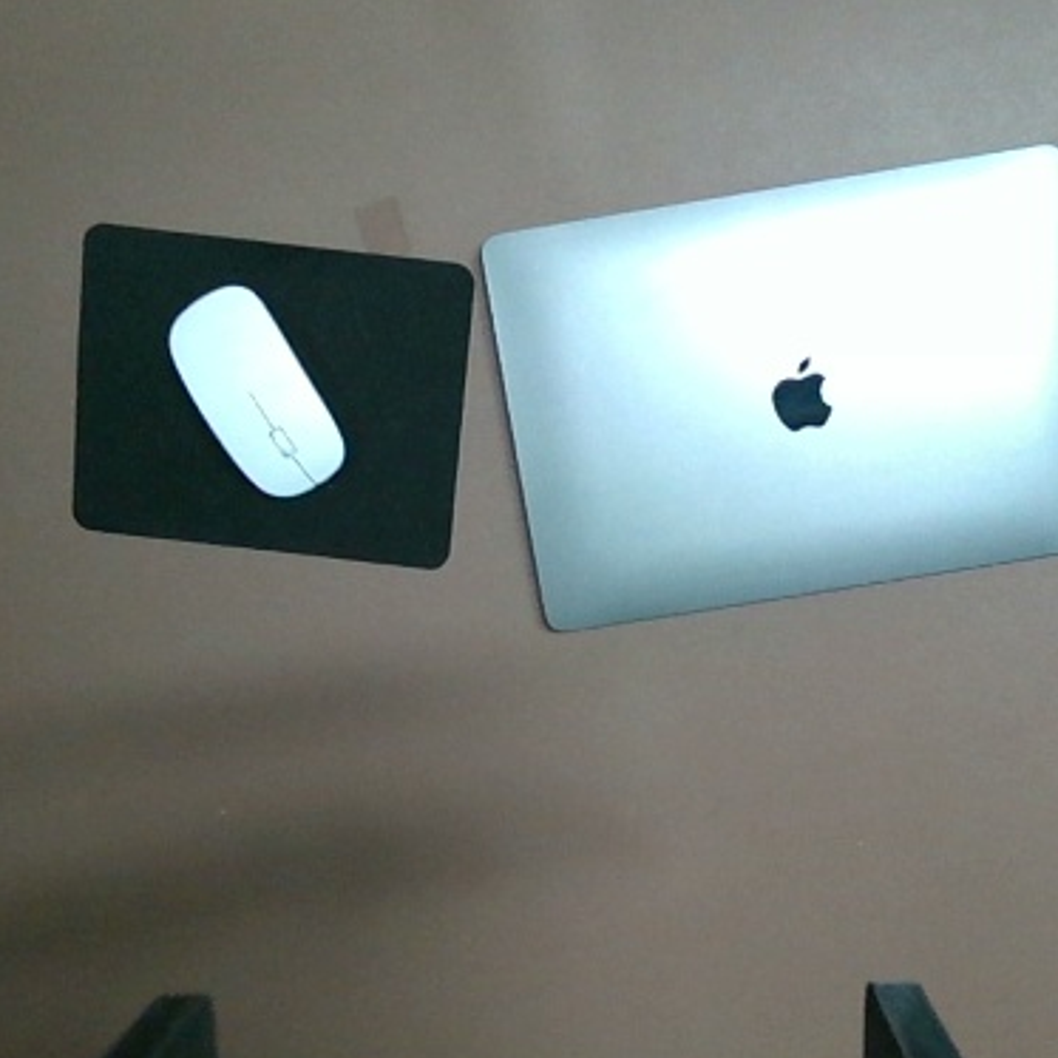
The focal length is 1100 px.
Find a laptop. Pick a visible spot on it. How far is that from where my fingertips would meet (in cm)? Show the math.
Where the fingertips would meet: pixel (546, 1012), depth: about 16.4 cm
Laptop: pixel (812, 387), depth: about 57.7 cm
Forward = object depth - fingertip depth = 57.7 - 16.4 = 41.3 cm
Right of the fingertips: about 11.4 cm
Down from the fingertips: about -17.2 cm
Distance = sqrt(forward^2 + right^2 + down^2) = sqrt(41.3^2 + 11.4^2 + (-17.2)^2) = 46.2 cm
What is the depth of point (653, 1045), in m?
0.64
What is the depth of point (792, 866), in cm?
62.4
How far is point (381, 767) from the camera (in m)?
0.62
